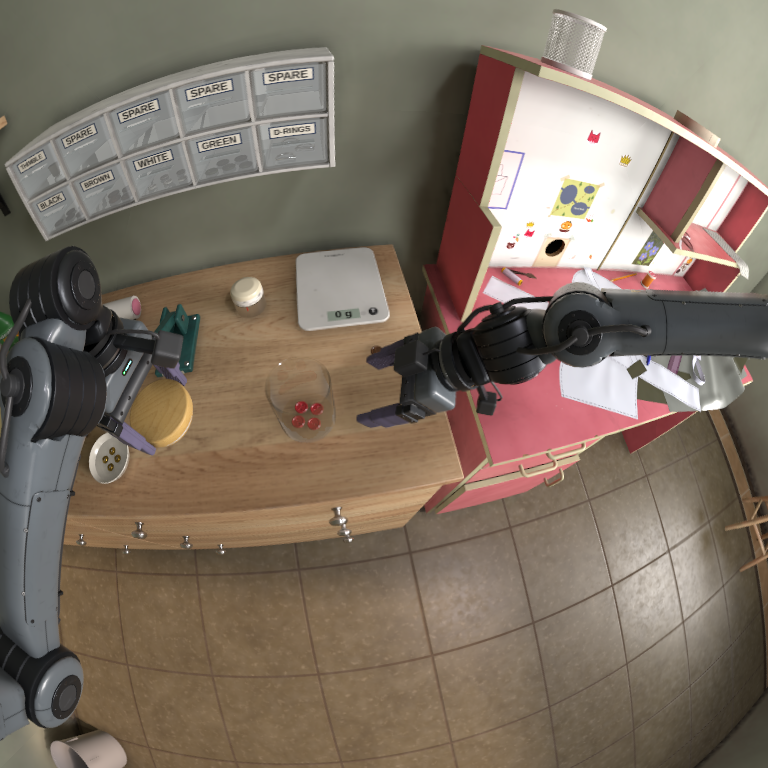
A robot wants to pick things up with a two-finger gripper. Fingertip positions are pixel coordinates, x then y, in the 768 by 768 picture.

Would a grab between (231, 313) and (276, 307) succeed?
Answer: No

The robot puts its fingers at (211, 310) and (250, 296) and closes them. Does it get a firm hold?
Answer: No

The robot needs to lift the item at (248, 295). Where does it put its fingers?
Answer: [[229, 305], [268, 290]]

